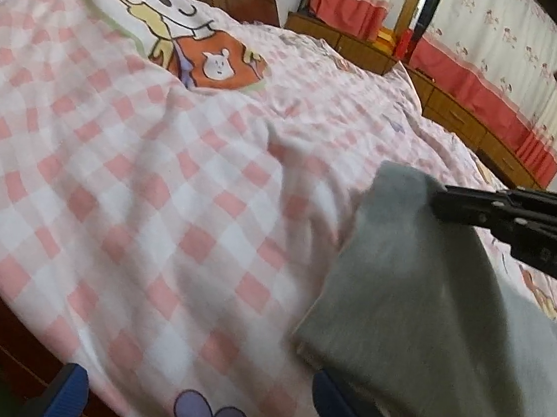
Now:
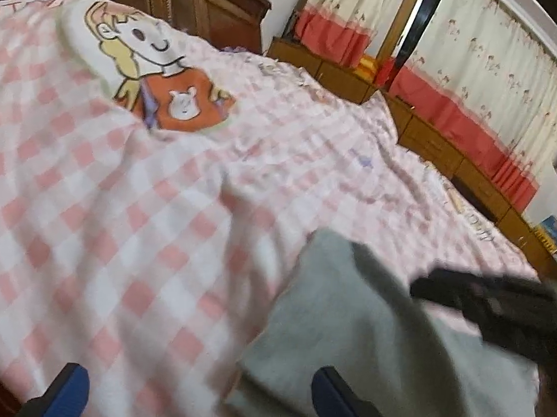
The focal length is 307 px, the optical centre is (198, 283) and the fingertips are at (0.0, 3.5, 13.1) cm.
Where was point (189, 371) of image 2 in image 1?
[256, 321]
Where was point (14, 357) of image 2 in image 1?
[57, 313]
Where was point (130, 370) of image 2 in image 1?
[190, 322]
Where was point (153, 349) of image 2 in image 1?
[216, 298]
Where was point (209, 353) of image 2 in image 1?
[275, 301]
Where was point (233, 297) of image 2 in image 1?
[294, 245]
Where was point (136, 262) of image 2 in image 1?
[191, 208]
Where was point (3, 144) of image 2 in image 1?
[36, 100]
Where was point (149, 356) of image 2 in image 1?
[212, 306]
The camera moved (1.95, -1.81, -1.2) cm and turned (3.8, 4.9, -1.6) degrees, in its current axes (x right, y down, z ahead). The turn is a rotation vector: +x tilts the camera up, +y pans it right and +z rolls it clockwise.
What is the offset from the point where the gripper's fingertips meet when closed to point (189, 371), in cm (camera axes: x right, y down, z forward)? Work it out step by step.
Match in image 1: (256, 321)
Lens distortion: small
Corrected for the turn = (256, 321) rotated by (-3.8, -4.9, 1.6) degrees = (228, 343)
Parallax in x = 228 - 189 = 39 px
Pixels from centre = 228 - 198 = 30 px
Depth = (focal length * move right - pixels from centre * move ahead) / parallax = (307 * 1.95 - 30 * (-1.2)) / 39 = (598.65 - (-36)) / 39 = 634.65 / 39 = 16.3 cm
Right of the camera ≈ -0.5 cm
Down from the camera ≈ 4.9 cm
Offset = (right, down, depth) - fingertips = (-0.5, 4.9, 16.3) - (0.0, 3.5, 13.1) = (-0.5, 1.4, 3.2) cm
Between the fingers? no
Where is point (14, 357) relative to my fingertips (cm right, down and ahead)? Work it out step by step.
Match in image 1: (57, 313)
Lens distortion: too large to triangulate
Depth by eye ≈ 13.8 cm
Right of the camera ≈ -9.7 cm
Down from the camera ≈ 3.9 cm
Offset = (right, down, depth) - fingertips = (-9.7, 3.9, 13.8) - (0.0, 3.5, 13.1) = (-9.7, 0.4, 0.7) cm
Between the fingers? no
